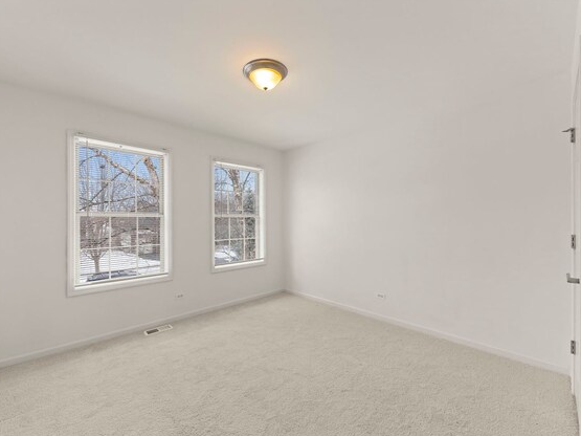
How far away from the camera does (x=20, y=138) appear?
2543 mm

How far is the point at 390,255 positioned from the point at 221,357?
2428 millimetres

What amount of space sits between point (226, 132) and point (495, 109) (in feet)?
10.5

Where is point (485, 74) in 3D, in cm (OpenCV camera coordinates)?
(168, -124, 258)

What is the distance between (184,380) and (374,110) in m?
3.38

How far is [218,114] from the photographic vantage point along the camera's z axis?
3.40 metres

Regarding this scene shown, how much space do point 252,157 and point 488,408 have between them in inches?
160

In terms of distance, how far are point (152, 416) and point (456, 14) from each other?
3.29 meters

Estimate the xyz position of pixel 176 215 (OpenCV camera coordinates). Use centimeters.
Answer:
(-153, -4, 369)

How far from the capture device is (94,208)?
306 centimetres

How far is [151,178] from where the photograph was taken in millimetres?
3545

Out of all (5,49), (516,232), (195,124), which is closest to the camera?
(5,49)

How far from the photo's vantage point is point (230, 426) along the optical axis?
5.98 ft

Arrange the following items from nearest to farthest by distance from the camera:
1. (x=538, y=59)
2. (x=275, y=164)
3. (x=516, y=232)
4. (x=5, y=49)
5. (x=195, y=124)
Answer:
(x=5, y=49), (x=538, y=59), (x=516, y=232), (x=195, y=124), (x=275, y=164)

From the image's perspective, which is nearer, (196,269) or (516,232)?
(516,232)

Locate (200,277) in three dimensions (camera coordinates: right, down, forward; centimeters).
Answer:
(-129, 84, 394)

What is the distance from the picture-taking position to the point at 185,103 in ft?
10.0

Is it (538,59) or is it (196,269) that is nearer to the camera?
(538,59)

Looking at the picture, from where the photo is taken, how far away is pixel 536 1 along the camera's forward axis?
68.8 inches

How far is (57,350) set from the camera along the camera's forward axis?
8.86ft

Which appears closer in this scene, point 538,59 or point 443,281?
point 538,59

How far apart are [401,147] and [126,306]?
3898 mm

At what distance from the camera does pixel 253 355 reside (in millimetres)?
2767
